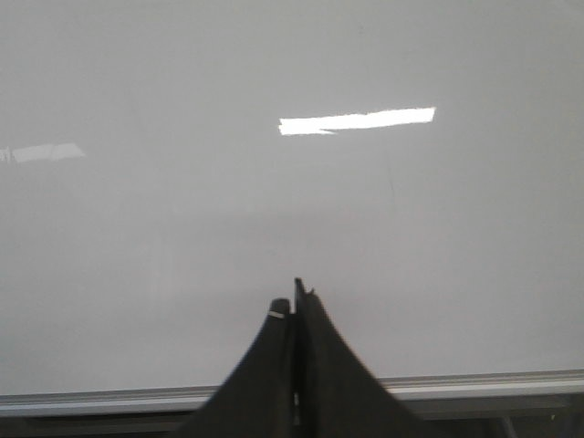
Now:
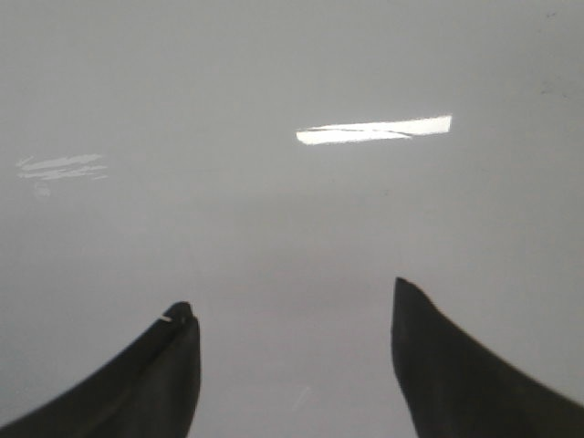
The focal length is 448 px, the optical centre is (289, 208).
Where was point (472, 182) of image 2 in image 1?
[458, 16]
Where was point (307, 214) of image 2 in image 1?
[271, 58]
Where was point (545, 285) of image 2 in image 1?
[538, 137]
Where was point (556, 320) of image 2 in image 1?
[549, 179]
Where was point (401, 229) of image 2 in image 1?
[378, 74]
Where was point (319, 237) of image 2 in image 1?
[284, 86]
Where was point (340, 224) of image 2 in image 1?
[308, 70]
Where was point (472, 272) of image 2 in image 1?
[456, 124]
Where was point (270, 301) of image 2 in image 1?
[227, 163]
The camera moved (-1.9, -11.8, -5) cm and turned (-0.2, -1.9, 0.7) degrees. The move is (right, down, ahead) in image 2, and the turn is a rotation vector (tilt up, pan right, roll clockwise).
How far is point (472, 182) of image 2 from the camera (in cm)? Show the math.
In image 1: (458, 16)
Lens distortion: small
Corrected for the turn = (458, 16) rotated by (0.2, 1.9, -0.7) degrees = (473, 9)
Disparity in y = 9 − 182 = -173 px
Pixels from centre = 9 − 208 = -199 px
Depth = (focal length × move down − pixels from centre × move ahead) / disparity = (448 × (-11.8) − (-199) × (-5)) / (-173) = (-5286.4 − 995) / (-173) = -6281.4 / (-173) = 36.3 cm
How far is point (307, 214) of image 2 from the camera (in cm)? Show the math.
In image 1: (271, 58)
Lens distortion: small
Corrected for the turn = (271, 58) rotated by (0.2, 1.9, -0.7) degrees = (284, 57)
Disparity in y = 57 − 214 = -157 px
Pixels from centre = 57 − 208 = -151 px
Depth = (focal length × move down − pixels from centre × move ahead) / disparity = (448 × (-11.8) − (-151) × (-5)) / (-157) = (-5286.4 − 755) / (-157) = -6041.4 / (-157) = 38.5 cm
